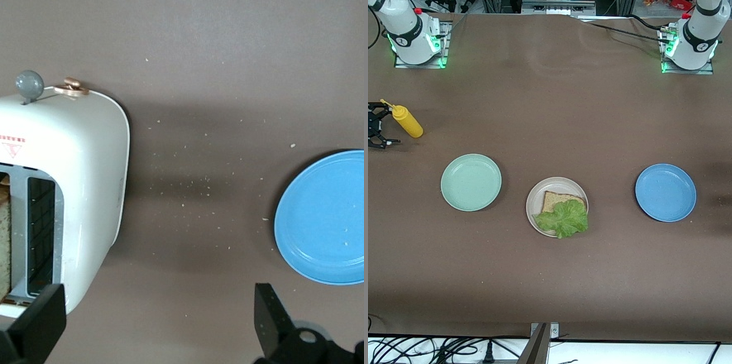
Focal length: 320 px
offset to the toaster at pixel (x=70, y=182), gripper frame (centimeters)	8.5 left, 4.1 up, 11.6 forward
